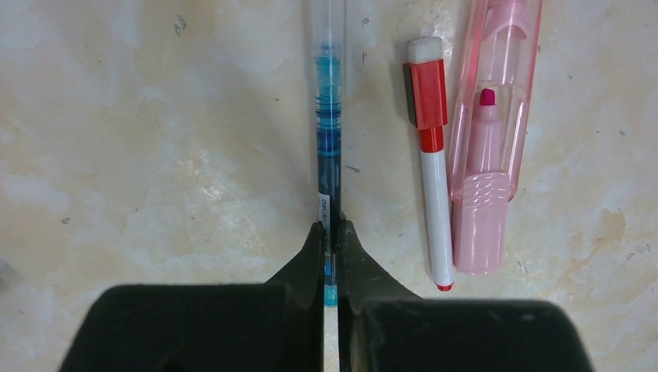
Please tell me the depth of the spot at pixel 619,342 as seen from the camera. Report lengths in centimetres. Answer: Roughly 18.6cm.
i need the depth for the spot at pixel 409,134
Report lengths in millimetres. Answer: About 136mm from the camera.
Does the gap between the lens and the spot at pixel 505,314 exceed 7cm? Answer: No.
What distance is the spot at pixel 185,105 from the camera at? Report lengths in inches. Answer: Roughly 5.1in.
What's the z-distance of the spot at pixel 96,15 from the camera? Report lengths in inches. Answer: It's 4.6in away.
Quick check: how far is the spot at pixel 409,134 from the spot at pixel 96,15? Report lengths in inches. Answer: roughly 4.8in
